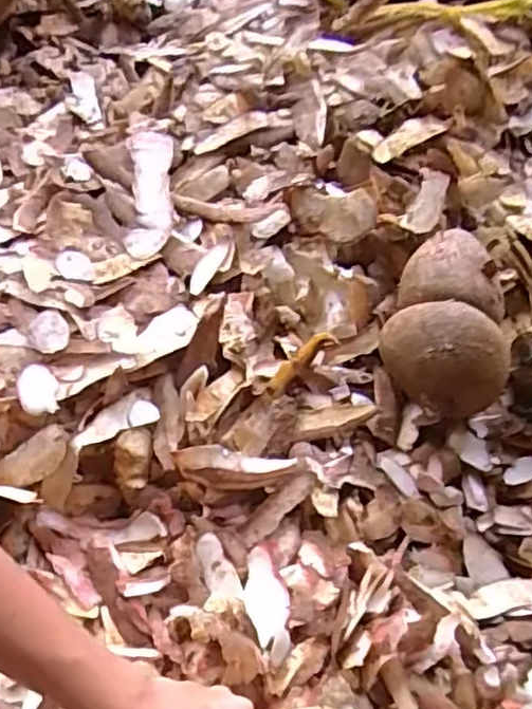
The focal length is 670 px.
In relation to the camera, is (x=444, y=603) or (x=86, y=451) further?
(x=86, y=451)

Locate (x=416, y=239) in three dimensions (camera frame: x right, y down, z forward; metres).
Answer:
(0.116, -0.087, 0.556)

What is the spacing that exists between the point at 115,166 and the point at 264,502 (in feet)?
1.028

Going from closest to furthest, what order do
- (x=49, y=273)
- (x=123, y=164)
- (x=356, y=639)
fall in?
(x=356, y=639), (x=49, y=273), (x=123, y=164)

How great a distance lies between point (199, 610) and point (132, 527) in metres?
0.080

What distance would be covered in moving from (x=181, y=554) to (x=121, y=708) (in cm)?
14.5

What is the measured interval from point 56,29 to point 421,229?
0.430m

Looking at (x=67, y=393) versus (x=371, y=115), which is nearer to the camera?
(x=67, y=393)

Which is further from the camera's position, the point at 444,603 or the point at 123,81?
the point at 123,81

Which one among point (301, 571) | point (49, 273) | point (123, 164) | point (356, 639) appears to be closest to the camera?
point (356, 639)

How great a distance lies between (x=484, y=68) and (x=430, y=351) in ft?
1.020

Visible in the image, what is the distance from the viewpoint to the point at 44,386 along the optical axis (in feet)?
1.584

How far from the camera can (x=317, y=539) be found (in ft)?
1.560

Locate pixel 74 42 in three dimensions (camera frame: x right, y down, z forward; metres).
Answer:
(-0.194, -0.306, 0.707)

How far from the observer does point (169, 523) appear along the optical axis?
18.87 inches

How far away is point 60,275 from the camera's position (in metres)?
0.533

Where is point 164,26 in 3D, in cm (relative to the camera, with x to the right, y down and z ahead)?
(-10.5, -32.1, 71.5)

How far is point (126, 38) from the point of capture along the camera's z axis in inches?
28.34

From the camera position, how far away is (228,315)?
20.82 inches

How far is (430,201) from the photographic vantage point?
55.7 centimetres

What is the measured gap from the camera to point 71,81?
2.200 feet

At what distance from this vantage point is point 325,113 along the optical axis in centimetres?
61.6

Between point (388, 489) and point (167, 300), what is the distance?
22.5 centimetres
